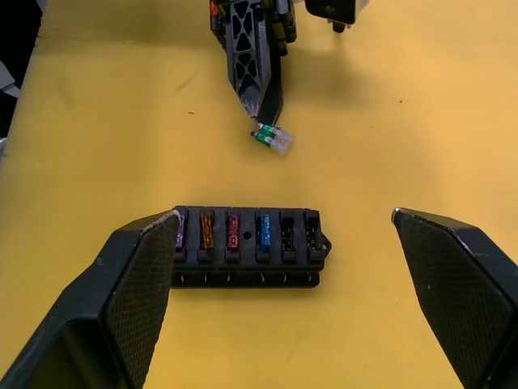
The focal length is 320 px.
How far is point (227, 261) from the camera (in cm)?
17.2
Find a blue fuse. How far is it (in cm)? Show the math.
Position in the image: (265, 218)
Endpoints: (265, 214), (265, 252)
Size in pixels = 252 − 214 = 38 px
Actual size ≈ 2.1 cm
Depth = focal length × actual size ÷ size in pixels = 320 × 2.1 ÷ 38 = 17.7 cm
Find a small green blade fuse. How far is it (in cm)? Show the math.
Position in the image: (270, 135)
Endpoints: (259, 129), (288, 146)
Size in pixels = √((288 − 259)² + (146 − 129)²) = 34 px
Actual size ≈ 2.5 cm
Depth = focal length × actual size ÷ size in pixels = 320 × 2.5 ÷ 34 = 23.5 cm
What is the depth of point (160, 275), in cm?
8.6
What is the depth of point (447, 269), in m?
0.076
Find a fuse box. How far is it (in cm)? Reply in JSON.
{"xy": [229, 247], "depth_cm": 16.9}
